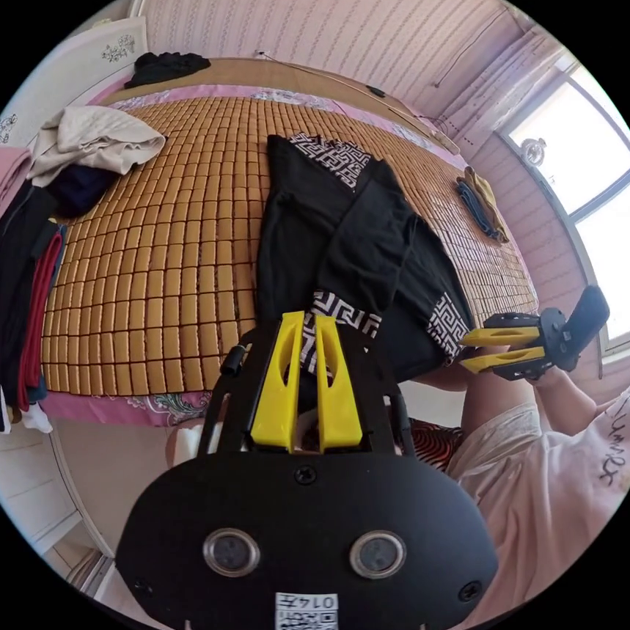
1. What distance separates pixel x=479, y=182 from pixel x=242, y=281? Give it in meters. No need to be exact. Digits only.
0.99
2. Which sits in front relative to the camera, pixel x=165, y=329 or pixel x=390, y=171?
pixel x=165, y=329
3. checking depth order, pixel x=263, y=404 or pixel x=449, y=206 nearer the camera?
pixel x=263, y=404
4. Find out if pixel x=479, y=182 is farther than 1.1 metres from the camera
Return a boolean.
false
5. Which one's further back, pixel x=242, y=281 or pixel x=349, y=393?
pixel x=242, y=281
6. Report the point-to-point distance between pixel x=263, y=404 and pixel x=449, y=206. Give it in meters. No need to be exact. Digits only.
0.80
